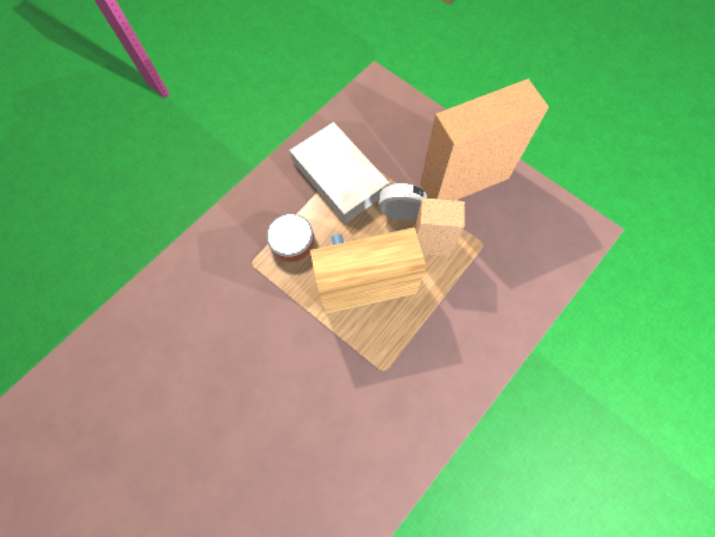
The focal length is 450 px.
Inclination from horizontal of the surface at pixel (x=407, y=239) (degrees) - 0 deg
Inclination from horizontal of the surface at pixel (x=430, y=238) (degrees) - 90 deg
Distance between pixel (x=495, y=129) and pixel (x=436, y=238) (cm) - 19.2 cm
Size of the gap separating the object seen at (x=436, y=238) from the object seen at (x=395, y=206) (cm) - 1.8 cm
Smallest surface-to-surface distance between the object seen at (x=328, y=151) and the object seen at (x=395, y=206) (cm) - 0.9 cm
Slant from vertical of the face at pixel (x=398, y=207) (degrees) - 0 deg
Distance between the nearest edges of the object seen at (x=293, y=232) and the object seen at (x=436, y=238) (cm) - 18.3 cm
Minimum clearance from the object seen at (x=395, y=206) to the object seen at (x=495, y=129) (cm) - 1.8 cm
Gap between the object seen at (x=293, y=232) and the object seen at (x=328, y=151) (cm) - 5.8 cm
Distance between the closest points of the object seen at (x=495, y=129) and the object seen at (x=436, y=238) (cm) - 5.0 cm
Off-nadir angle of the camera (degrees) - 20 deg
